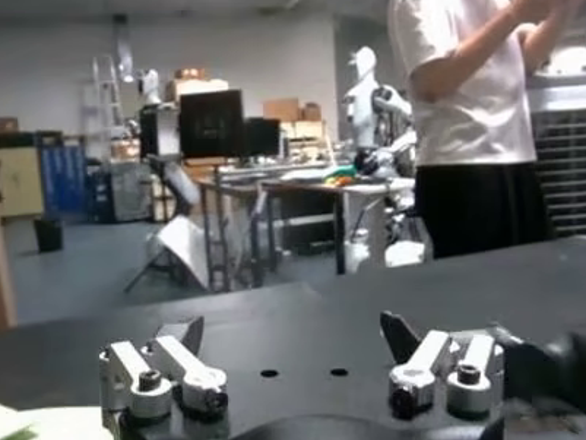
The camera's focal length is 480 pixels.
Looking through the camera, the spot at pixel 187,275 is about 3.60 metres away.
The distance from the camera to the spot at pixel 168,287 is 3.42 metres.
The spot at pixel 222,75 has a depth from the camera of 7.56 metres.
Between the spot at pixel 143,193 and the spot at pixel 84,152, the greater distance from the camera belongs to the spot at pixel 84,152.
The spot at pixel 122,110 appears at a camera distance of 7.42 metres.
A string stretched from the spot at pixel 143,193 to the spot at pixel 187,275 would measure 2.77 metres.
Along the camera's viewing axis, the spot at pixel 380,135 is 3.08 metres out.
